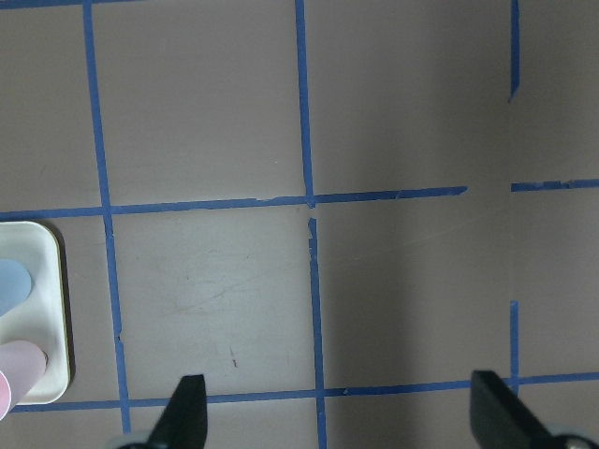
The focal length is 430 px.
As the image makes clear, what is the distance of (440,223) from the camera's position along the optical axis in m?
0.516

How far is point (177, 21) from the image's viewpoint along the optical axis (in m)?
0.488

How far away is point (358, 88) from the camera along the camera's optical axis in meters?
0.498

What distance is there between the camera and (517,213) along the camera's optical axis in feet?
1.692

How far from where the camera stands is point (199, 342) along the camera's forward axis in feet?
1.735

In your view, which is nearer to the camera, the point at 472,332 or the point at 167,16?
the point at 167,16

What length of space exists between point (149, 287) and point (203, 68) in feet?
0.867

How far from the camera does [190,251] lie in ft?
1.695

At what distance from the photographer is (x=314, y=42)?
19.38 inches

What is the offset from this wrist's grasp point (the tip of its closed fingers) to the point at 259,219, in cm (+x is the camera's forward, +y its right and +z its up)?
(35.3, -6.3, 6.6)

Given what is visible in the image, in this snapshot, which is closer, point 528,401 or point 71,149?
point 71,149

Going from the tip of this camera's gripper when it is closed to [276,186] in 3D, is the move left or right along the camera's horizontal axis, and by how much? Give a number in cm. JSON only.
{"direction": "left", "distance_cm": 4.2}

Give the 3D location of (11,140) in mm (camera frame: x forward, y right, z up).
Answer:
(501, -336, 99)

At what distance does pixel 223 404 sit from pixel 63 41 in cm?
46.6

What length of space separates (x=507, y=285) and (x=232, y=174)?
356 mm

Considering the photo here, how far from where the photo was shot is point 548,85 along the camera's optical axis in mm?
501

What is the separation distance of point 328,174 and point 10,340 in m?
0.430

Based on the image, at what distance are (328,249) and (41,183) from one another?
1.128 feet

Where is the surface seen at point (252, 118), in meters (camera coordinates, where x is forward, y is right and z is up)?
(0.501, -0.058, 0.125)

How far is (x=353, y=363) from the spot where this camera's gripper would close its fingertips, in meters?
0.392

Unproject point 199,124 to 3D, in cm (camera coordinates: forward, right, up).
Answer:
(50.1, -11.8, 11.7)

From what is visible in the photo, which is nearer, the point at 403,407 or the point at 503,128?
the point at 503,128

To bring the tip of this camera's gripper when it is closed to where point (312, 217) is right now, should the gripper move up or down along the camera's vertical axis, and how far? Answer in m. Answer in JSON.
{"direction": "up", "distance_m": 0.068}

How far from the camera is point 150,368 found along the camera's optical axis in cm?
53.1

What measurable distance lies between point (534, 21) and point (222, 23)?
355 mm
